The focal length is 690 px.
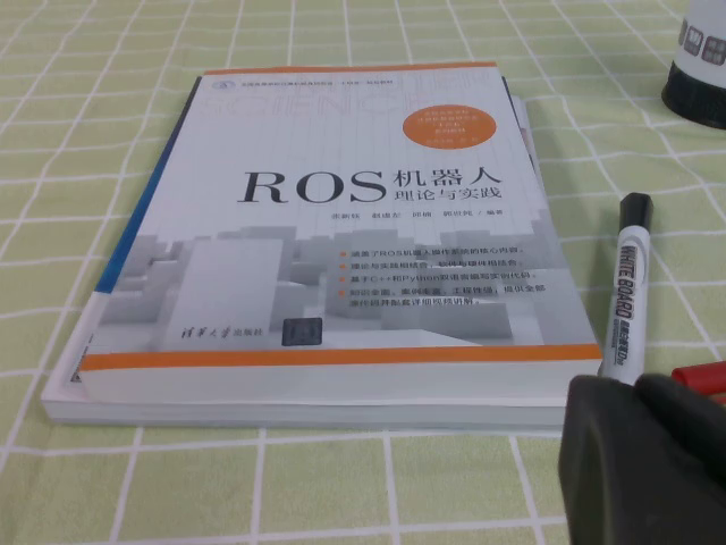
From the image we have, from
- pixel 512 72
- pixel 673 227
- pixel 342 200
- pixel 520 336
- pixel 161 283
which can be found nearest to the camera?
pixel 520 336

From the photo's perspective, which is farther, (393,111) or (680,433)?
(393,111)

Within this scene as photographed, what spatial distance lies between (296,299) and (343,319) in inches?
0.91

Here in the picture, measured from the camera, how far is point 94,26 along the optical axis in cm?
61.8

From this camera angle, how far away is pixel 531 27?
23.01 inches

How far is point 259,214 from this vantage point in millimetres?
328

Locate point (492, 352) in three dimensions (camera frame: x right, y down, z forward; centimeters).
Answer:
(5.2, 2.7, 26.0)

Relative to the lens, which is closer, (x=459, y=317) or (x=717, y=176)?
(x=459, y=317)

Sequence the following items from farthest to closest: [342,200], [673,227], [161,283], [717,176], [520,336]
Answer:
[717,176] → [673,227] → [342,200] → [161,283] → [520,336]

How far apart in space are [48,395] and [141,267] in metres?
0.064

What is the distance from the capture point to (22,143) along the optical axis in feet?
1.504

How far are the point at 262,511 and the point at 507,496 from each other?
0.088 meters

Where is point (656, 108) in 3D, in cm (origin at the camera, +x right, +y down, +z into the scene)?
(20.4, -11.8, 47.1)

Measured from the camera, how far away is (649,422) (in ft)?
0.309

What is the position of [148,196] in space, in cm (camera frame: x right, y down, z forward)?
(-10.4, -4.3, 34.7)

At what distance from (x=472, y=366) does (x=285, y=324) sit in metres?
0.075

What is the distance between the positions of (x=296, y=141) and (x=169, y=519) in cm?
21.3

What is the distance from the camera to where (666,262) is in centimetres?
34.6

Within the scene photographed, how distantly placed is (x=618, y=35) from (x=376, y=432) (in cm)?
44.4

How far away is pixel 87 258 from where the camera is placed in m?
0.363

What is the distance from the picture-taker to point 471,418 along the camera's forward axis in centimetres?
26.7

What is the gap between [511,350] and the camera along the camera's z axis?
0.260m

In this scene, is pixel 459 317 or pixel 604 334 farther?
pixel 604 334
